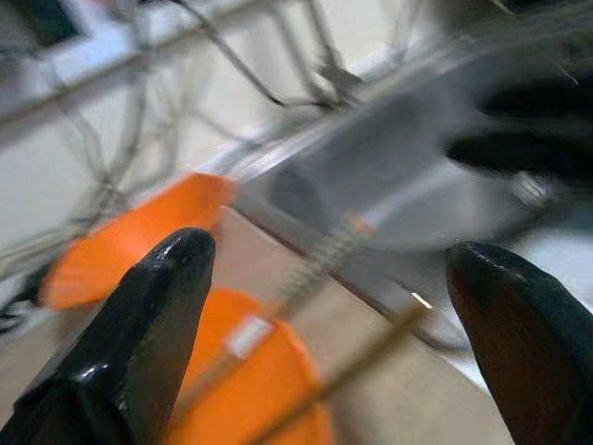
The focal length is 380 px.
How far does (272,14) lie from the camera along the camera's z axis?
57.8 cm

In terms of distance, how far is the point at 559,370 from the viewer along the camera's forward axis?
61 millimetres

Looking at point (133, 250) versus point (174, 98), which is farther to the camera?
point (174, 98)

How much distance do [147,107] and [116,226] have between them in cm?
19.5

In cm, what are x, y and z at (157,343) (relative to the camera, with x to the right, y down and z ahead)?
(-2.5, 2.1, 6.6)

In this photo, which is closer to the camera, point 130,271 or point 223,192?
point 130,271

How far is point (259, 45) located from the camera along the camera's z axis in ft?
1.91

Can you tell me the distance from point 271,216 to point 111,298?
1.071 feet

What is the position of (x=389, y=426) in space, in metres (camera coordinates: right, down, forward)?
(0.036, 0.083, 0.153)

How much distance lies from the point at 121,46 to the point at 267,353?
1.481ft

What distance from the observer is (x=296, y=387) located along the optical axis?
0.604 feet

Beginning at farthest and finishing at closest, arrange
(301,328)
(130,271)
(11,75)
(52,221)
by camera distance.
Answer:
1. (52,221)
2. (11,75)
3. (301,328)
4. (130,271)

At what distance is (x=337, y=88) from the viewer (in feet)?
1.87

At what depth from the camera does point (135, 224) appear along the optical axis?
1.380 feet

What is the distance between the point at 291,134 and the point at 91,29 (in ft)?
0.98

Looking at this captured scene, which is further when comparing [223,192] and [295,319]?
[223,192]

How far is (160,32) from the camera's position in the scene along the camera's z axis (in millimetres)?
491

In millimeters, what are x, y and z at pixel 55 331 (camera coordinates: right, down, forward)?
(-252, 110, 381)

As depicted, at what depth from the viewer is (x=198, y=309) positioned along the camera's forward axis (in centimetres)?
9.2

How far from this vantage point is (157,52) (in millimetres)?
503

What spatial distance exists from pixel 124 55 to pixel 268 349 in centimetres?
44.7

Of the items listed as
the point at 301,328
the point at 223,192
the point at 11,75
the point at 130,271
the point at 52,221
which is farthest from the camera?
the point at 52,221

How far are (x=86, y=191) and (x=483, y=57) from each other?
62.8cm
